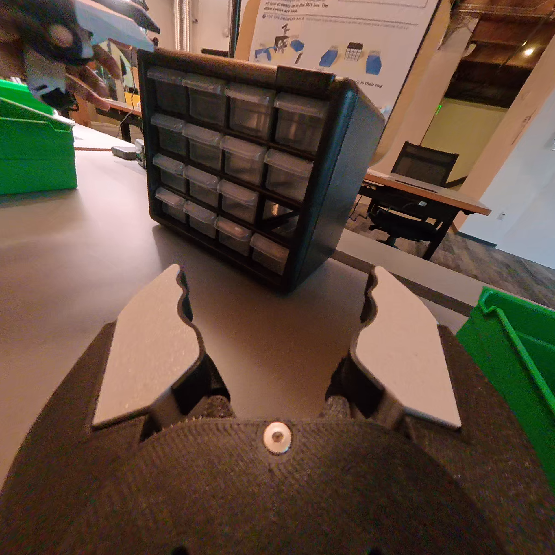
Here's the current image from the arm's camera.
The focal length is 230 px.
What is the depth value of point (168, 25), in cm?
446.9 centimetres.

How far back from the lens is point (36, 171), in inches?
14.1 inches.

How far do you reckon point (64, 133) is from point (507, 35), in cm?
755.3 centimetres.

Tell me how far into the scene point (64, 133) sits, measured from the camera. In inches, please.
14.3 inches.

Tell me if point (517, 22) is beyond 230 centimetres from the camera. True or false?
True.

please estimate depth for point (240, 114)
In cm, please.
23.9 centimetres.

